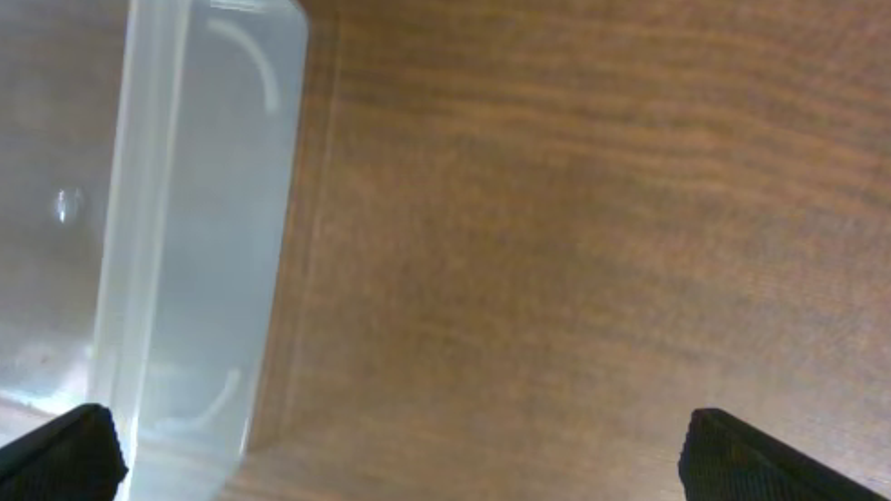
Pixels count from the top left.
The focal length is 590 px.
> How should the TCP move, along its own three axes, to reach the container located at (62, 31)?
Left 12.5 cm, then up 4.4 cm, then forward 15.5 cm.
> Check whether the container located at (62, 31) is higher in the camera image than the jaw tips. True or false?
True.
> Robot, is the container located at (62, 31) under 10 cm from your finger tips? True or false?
False.
